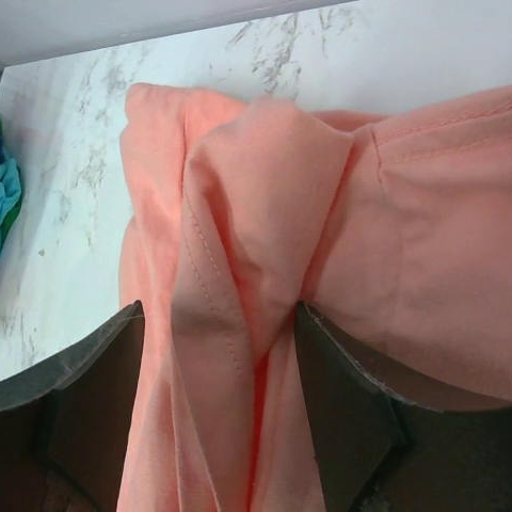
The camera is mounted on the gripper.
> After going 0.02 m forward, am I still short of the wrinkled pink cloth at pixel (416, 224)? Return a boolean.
false
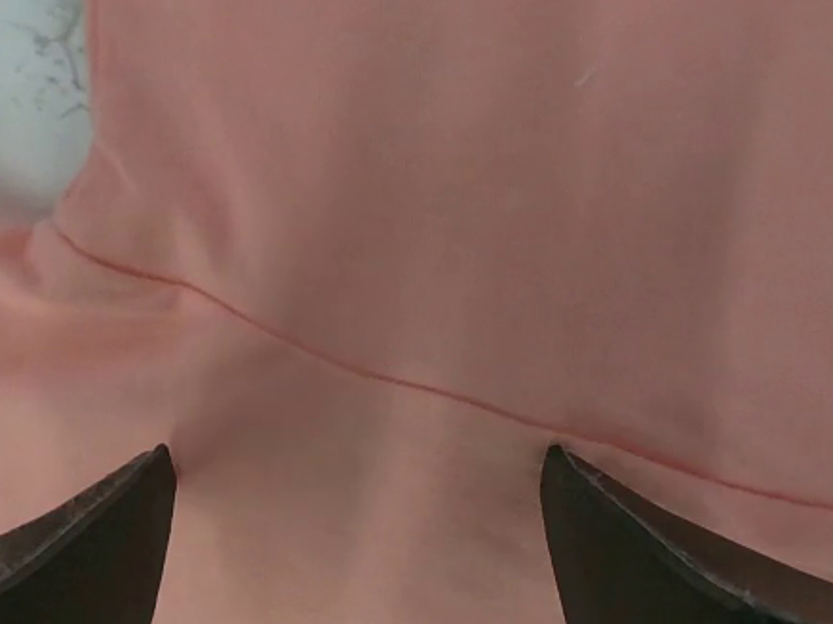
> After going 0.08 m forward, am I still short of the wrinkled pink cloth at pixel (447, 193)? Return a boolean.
false
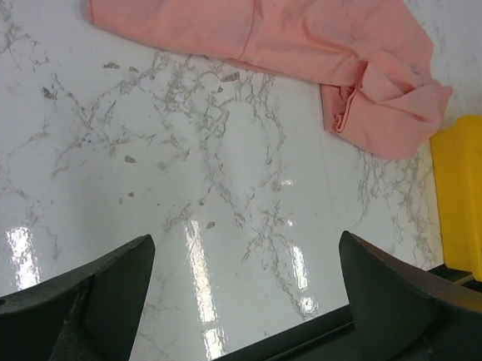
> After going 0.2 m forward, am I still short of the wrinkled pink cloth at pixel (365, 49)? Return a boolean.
true
